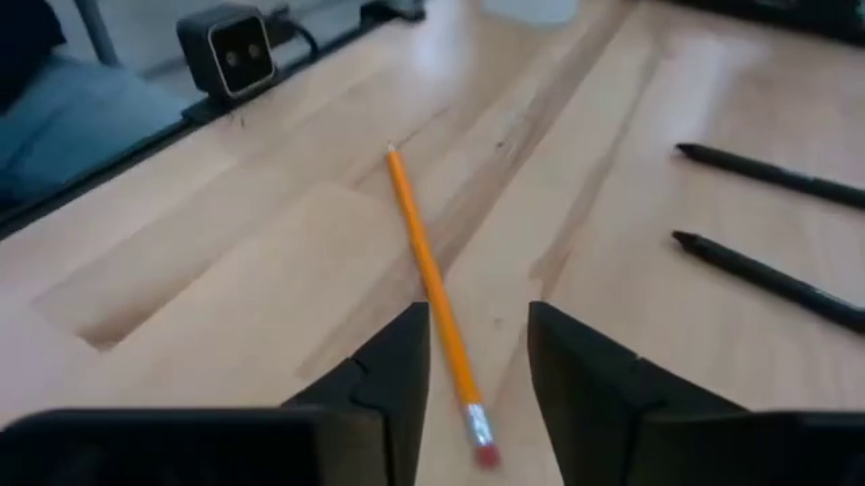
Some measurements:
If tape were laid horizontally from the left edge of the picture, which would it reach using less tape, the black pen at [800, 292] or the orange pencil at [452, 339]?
the orange pencil

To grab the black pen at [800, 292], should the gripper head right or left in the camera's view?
right

